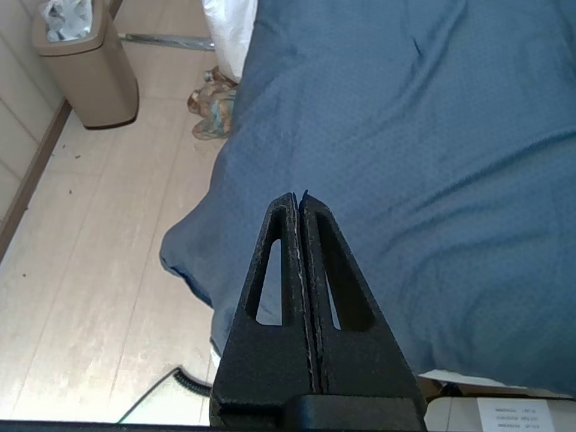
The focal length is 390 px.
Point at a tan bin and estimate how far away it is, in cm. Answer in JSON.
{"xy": [87, 62], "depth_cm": 111.8}
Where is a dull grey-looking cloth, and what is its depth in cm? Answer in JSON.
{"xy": [444, 113], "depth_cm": 40.8}
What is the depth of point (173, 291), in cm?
111.4
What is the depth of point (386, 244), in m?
0.357
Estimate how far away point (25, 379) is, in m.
1.030
